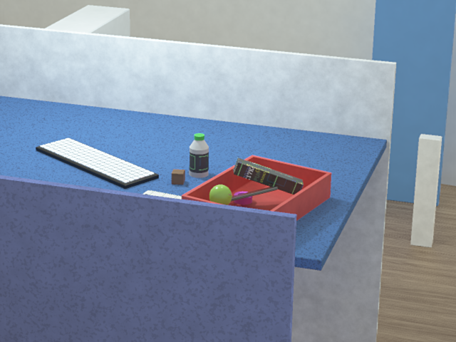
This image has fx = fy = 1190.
Estimate the distance between the camera and the keyboard seen at (x=97, y=163).
a: 3.59 m
b: 5.45 m
a: 3.59 m
What's the depth to the cube seen at (x=178, y=177)?
a: 0.72 m
b: 3.48 m
c: 1.58 m
d: 7.64 m
b: 3.48 m
what depth is the box seen at (x=267, y=177) at
a: 3.32 m
b: 5.00 m
c: 2.20 m
a: 3.32 m
Please estimate how far the cube seen at (x=178, y=177) lies from the box seen at (x=267, y=177).
a: 0.30 m
b: 0.52 m
c: 0.91 m
a: 0.30 m
From where this photo was taken, how far away is the spot at pixel (x=114, y=313)?
a: 5.86 m
b: 2.81 m
b: 2.81 m
What's the z-distance of the bottle seen at (x=199, y=157) from the camera?
a: 7.68 m
b: 3.52 m
b: 3.52 m
What is the true 3D distance from the spot at pixel (x=272, y=119) to the spot at pixel (x=21, y=97)?
a: 1.83 m
b: 0.92 m
b: 0.92 m
